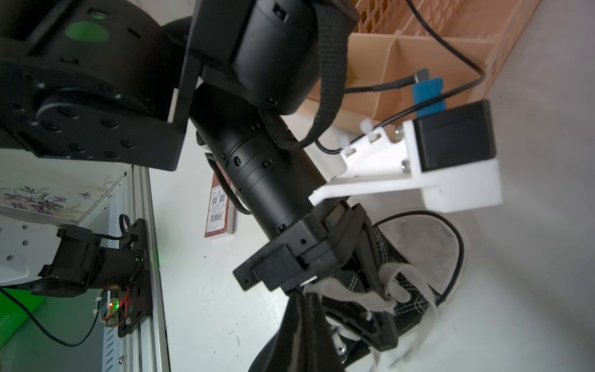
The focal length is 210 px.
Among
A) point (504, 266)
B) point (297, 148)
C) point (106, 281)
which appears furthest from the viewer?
point (106, 281)

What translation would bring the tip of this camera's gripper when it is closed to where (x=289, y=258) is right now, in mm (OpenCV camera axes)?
(-5, -16, 12)

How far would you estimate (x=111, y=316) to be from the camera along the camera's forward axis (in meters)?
0.350

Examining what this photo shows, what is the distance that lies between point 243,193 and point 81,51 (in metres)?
0.087

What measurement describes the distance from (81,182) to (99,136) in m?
0.649

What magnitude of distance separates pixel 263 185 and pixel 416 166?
7.9 centimetres

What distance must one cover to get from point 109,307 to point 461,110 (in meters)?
0.539

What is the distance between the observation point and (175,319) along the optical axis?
317 mm

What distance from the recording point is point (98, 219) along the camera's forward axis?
0.544 m

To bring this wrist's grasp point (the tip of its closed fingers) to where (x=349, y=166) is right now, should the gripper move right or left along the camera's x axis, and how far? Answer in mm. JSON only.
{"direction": "right", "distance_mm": 28}

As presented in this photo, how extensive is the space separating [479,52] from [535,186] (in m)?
0.124

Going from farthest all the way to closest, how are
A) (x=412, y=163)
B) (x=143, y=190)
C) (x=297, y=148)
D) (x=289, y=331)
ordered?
(x=143, y=190), (x=297, y=148), (x=412, y=163), (x=289, y=331)

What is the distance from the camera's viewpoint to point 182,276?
1.124 feet

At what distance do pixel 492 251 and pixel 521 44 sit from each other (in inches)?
9.20

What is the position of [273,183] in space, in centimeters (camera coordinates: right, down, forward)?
(-1.4, -0.1, 12.1)

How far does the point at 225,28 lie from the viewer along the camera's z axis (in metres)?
0.092

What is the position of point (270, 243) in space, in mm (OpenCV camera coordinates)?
(-15, 29, 110)

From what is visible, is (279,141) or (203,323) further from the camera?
(203,323)

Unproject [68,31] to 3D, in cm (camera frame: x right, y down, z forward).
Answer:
(-8.9, -5.6, 8.1)

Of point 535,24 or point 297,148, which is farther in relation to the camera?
point 535,24

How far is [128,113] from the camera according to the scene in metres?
0.096

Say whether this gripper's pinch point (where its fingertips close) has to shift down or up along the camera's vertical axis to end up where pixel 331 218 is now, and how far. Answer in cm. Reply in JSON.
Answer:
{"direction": "up", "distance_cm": 3.4}

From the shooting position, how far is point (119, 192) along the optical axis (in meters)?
0.551

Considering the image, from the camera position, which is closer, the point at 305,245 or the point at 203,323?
the point at 305,245

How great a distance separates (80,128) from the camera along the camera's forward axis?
0.096m

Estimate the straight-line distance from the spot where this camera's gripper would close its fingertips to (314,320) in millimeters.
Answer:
24

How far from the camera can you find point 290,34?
9.4 centimetres
